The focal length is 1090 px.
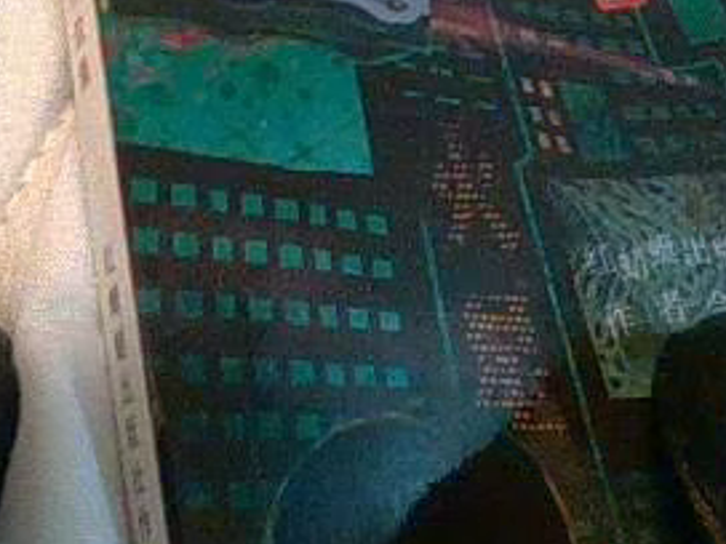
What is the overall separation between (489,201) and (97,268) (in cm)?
3.8

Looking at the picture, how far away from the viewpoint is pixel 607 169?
11.4cm

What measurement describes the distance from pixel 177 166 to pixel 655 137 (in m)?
0.054

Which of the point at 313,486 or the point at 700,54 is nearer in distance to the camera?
the point at 313,486

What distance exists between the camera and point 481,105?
0.109m

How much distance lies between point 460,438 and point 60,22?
0.056 metres

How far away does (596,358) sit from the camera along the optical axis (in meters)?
0.103

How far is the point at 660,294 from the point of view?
0.364ft

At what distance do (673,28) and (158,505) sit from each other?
0.079 metres

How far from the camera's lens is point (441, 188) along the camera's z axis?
0.340 ft

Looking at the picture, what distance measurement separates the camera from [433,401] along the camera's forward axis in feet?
0.307

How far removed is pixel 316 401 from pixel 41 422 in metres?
0.025

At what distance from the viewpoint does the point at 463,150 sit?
0.350 ft

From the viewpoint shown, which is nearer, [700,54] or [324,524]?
[324,524]

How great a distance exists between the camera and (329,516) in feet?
0.282

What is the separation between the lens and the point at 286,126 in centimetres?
9.8

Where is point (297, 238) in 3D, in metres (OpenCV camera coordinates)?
(-0.006, -0.003, 0.095)

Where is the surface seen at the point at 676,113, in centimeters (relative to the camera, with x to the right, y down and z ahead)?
(3.4, -1.7, 12.0)

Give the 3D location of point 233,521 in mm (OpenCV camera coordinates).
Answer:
(-10, 20, 84)

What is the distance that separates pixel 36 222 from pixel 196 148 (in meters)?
0.018
